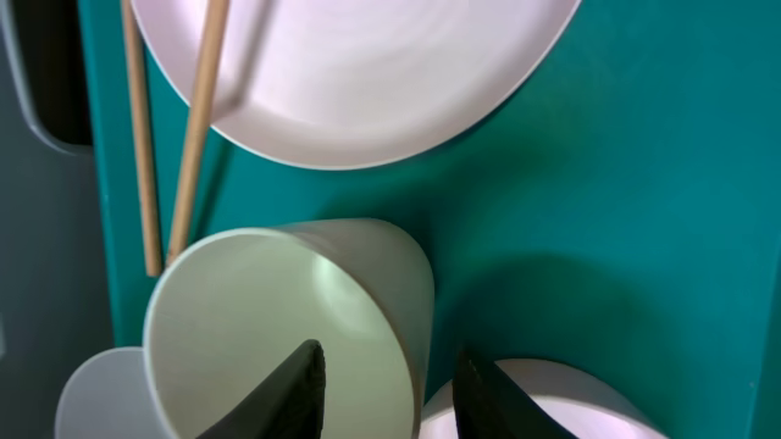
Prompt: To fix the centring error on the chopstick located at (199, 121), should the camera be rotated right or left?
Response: left

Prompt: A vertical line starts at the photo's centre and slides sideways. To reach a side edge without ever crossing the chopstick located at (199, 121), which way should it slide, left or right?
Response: right

